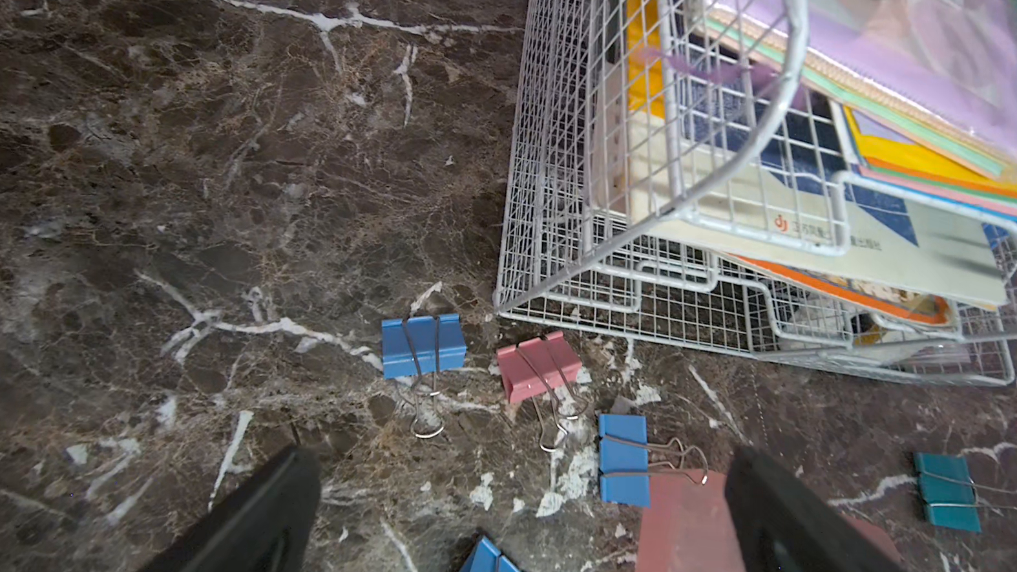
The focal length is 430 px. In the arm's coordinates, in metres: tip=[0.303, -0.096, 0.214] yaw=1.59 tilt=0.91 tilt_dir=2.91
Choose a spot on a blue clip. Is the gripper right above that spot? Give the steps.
Blue clip: at (422, 347)
Spot straight below the gripper: (425, 436)
Gap right in the image ≈ -0.008 m
Gap up in the image ≈ 0.047 m
Image right, in the arm's axes = (cos(yaw), sin(yaw)) = (cos(1.59), sin(1.59)) = (-0.019, 1.000)
Image up, in the arm's axes = (-sin(yaw), cos(yaw)) = (-1.000, -0.019)
Move = gap right × image right + gap up × image up = -0.008 × (-0.019, 1.000) + 0.047 × (-1.000, -0.019) = (-0.047, -0.009) m
New position = tip + move = (0.303, -0.096) + (-0.047, -0.009) = (0.256, -0.105) m
Length of the move = √((-0.047)² + (-0.009)²) = 0.048 m
Lined up (within 0.02 m)? 0.048 ≥ 0.02, so no
